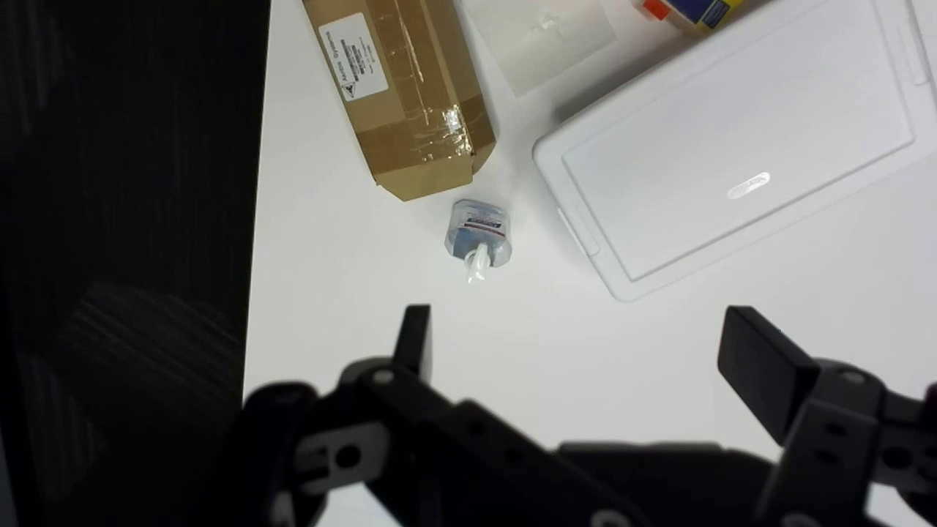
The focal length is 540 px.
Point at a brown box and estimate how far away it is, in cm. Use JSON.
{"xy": [410, 80], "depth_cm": 54.8}
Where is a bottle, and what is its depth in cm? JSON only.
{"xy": [479, 230], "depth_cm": 56.7}
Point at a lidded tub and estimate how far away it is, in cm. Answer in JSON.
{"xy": [733, 147], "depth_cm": 50.8}
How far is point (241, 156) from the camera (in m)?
1.417
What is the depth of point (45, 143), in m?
1.423
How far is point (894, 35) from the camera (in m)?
0.467
